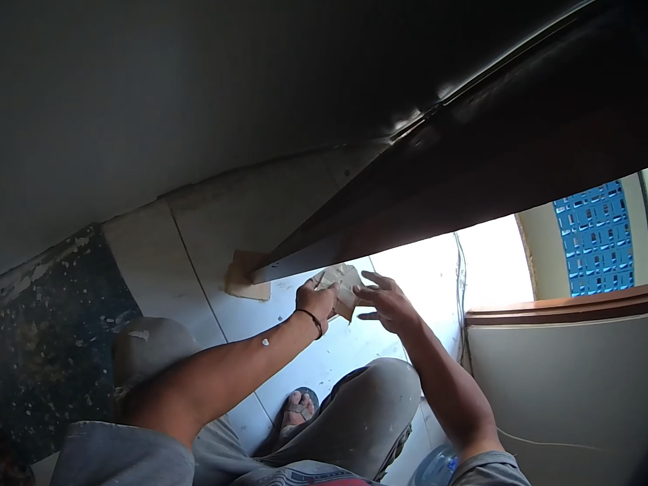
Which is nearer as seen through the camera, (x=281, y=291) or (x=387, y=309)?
(x=387, y=309)

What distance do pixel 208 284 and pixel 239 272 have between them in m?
0.086

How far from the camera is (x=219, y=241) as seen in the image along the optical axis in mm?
661

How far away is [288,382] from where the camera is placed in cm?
66.8

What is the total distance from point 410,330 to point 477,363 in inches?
34.85

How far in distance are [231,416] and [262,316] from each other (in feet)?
0.969

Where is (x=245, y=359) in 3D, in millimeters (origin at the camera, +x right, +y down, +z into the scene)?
(-92, 141, 295)

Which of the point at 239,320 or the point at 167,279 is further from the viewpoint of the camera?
the point at 239,320

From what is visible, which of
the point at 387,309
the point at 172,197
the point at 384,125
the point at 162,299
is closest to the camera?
the point at 387,309

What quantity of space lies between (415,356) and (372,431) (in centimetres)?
15.3

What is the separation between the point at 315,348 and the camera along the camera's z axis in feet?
2.383

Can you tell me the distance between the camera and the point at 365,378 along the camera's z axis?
0.381m

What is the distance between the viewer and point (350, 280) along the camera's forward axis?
1.821 ft

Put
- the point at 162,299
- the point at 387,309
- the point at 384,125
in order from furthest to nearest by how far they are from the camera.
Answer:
the point at 384,125
the point at 162,299
the point at 387,309

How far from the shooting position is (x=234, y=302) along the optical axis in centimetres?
64.4

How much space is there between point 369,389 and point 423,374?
0.390 feet

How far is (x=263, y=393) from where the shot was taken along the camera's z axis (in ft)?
2.070

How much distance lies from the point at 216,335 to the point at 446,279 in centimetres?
91.4

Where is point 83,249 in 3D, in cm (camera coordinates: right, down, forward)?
(-59.9, 0.8, 47.9)

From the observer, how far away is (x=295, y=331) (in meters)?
0.392

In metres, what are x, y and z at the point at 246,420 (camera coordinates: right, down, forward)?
(-0.193, 0.480, 0.593)

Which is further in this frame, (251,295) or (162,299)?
(251,295)

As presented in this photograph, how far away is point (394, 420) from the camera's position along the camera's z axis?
0.340m
